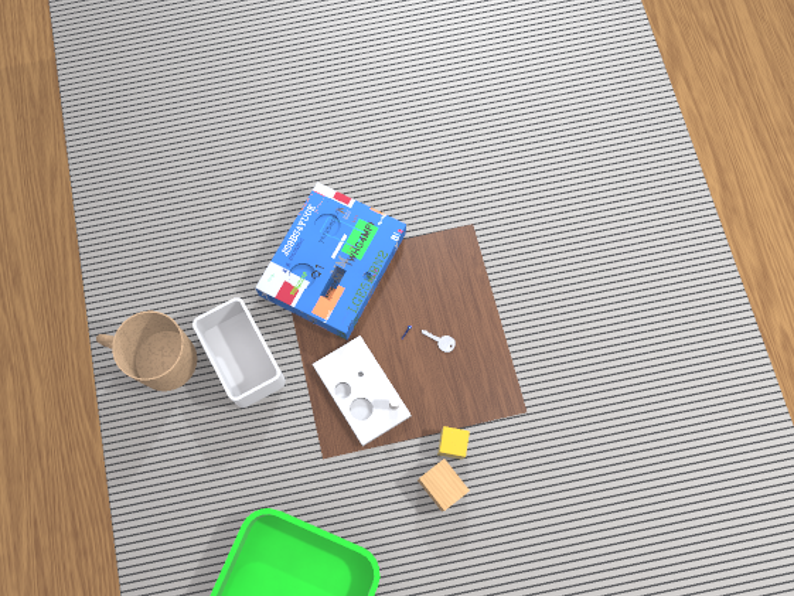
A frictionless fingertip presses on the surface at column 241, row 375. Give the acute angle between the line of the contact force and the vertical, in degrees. 0
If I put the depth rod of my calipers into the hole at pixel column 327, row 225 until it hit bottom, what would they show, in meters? 0.004
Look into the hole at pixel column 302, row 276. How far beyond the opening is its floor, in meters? 0.006
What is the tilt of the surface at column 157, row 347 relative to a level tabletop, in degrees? 0
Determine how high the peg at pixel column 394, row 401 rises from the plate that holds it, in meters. 0.028
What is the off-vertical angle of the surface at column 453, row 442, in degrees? 90
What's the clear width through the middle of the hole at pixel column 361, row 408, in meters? 0.032
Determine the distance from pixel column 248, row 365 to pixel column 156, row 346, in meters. 0.136
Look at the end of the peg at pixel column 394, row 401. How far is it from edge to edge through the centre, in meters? 0.014
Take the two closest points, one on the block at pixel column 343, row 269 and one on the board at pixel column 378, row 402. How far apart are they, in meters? 0.007
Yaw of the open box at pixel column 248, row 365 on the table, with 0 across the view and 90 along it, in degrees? 60
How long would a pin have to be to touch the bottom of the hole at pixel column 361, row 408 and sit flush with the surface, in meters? 0.008
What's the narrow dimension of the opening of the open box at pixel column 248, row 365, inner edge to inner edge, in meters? 0.068
